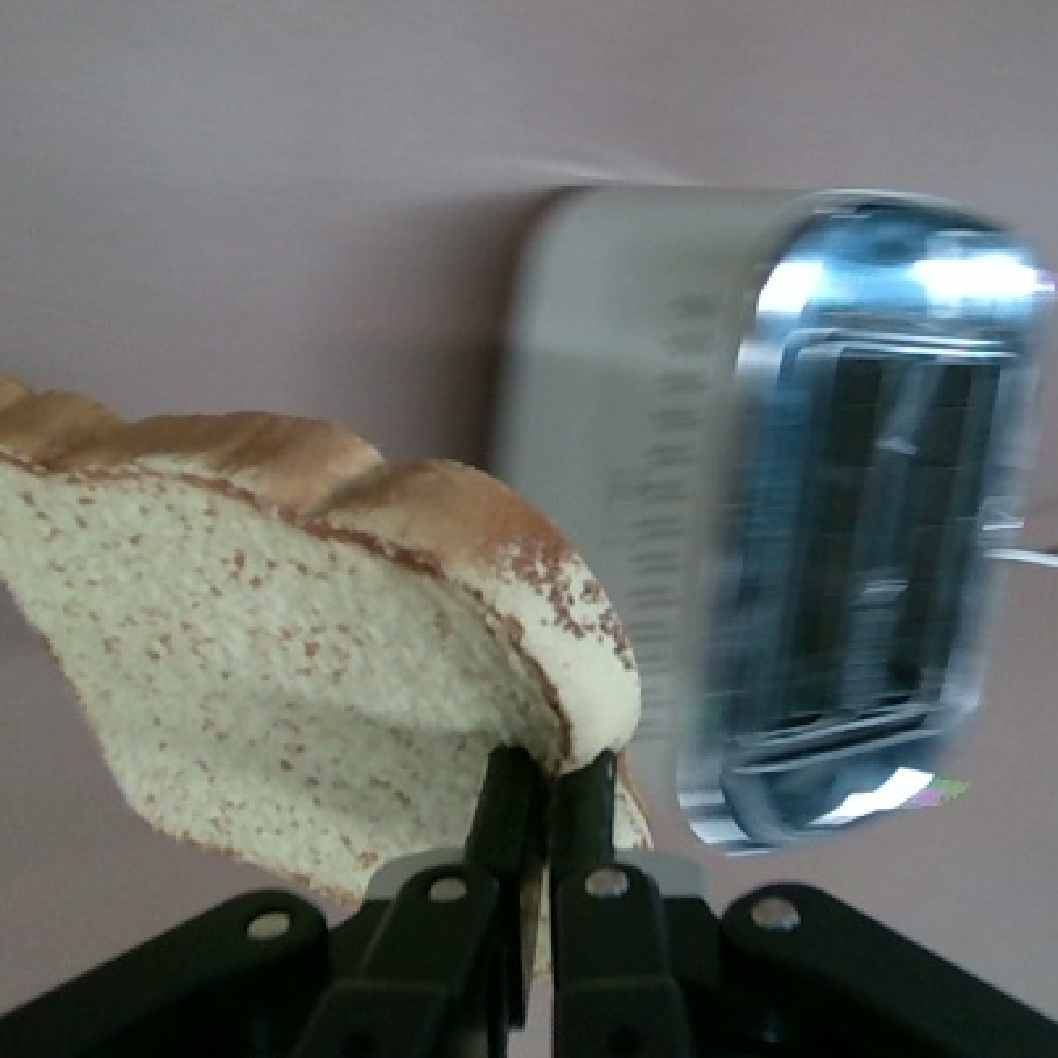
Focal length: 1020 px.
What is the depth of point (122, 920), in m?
0.431
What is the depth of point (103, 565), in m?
0.169
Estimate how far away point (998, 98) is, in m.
0.627
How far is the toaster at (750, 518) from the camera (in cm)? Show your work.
Physical size ~ 23.1 cm
Edges: (705, 837), (797, 193)
Size in the image = sqrt((797 - 705)**2 + (837 - 193)**2) = 651 px
Depth = focal length * physical size / size in the image = 1020 * 23.1 / 651 = 36.2 cm
